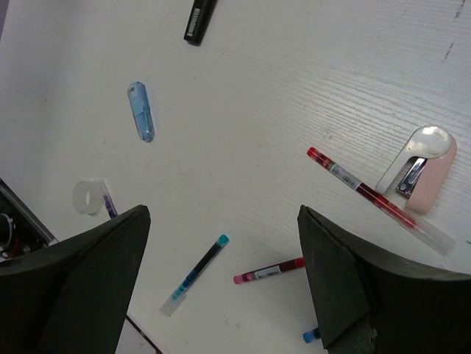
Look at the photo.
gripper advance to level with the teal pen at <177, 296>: 3.4cm
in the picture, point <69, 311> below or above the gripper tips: below
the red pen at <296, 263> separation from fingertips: 16.4cm
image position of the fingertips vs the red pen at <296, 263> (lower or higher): higher
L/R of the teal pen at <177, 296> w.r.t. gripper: left
